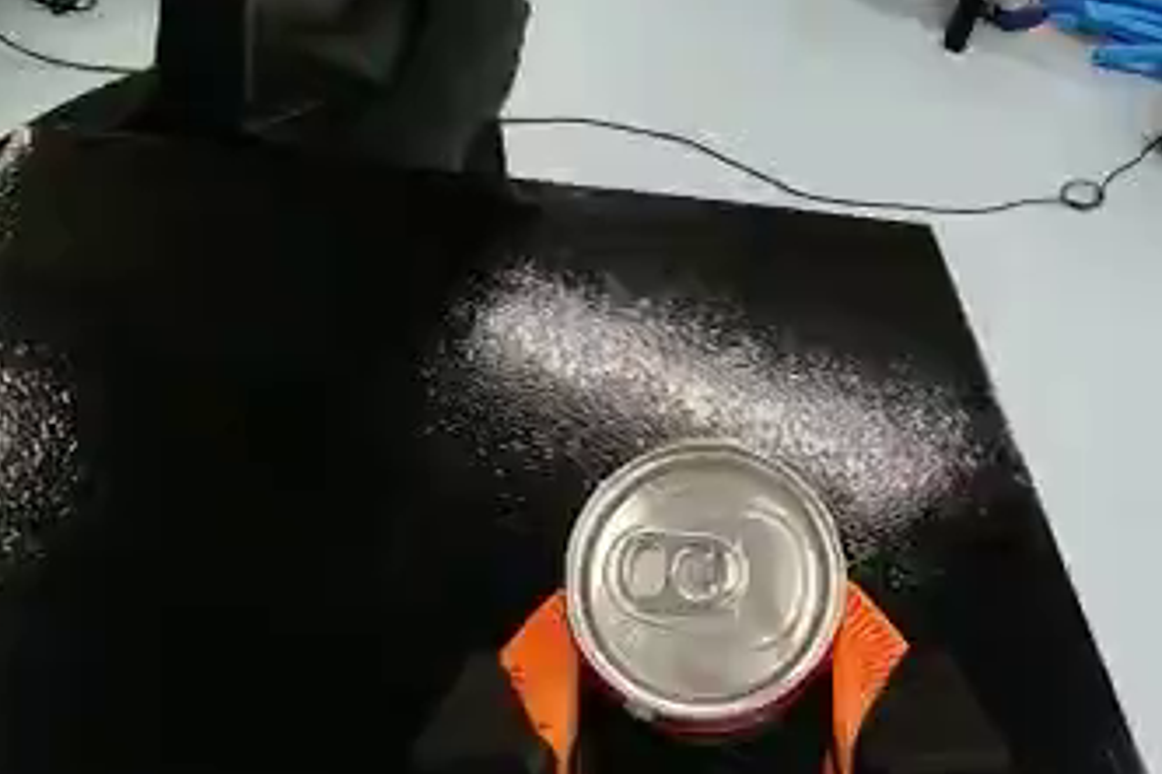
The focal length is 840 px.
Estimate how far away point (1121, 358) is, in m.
1.795
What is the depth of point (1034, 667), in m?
0.332
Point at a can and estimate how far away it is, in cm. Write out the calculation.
Position in the image: (708, 579)
Opposite edges: (607, 683), (805, 484)
Apparent size = √((805 − 607)² + (683 − 484)²) = 281 px
True size ≈ 6.0 cm
Distance from the camera = focal length × true size ÷ apparent size = 840 × 6.0 ÷ 281 = 17.9 cm
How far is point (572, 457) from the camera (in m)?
0.350
